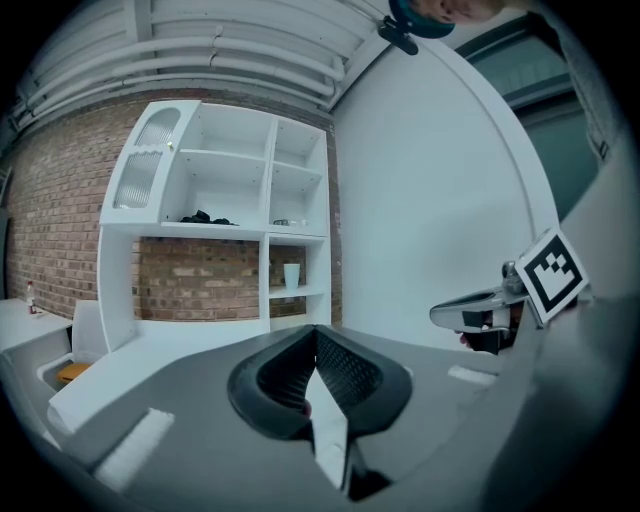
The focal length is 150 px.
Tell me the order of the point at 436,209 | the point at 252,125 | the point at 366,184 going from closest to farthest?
the point at 436,209
the point at 252,125
the point at 366,184

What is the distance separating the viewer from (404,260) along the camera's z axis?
71.4 cm

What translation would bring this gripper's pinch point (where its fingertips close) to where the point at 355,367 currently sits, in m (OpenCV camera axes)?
(0.011, 0.005, -0.043)

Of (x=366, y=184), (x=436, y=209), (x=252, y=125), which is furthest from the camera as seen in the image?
(x=366, y=184)

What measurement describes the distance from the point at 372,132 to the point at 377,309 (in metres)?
1.183

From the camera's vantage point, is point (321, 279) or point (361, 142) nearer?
point (321, 279)

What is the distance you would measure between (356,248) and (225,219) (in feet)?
2.644

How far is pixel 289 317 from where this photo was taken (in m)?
0.814

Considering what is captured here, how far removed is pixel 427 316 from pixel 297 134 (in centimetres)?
119.7

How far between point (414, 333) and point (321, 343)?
0.794m

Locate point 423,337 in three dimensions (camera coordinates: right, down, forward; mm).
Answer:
(504, 402, 593)

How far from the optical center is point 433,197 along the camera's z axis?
57.4 centimetres

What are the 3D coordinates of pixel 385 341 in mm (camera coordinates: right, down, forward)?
(40, 52, 79)

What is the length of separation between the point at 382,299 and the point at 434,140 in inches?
35.19

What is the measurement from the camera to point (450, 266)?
1.698ft

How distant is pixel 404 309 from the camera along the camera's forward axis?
0.699 metres

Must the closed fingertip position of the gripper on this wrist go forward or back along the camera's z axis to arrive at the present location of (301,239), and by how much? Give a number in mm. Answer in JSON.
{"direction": "forward", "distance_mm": 550}

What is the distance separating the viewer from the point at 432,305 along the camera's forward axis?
575mm

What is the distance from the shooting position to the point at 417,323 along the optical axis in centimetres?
63.1

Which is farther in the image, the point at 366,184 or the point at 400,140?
the point at 366,184

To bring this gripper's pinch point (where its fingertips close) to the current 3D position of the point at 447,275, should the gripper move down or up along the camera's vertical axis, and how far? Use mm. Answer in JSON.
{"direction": "down", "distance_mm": 35}

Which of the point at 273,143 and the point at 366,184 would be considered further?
the point at 366,184

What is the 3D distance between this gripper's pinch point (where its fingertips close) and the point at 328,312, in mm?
613

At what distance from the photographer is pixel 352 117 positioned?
1.005 metres

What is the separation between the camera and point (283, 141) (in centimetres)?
79.1

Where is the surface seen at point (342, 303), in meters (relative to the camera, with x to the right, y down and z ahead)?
(0.177, 0.377, 1.127)

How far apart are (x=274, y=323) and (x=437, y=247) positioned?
895 mm
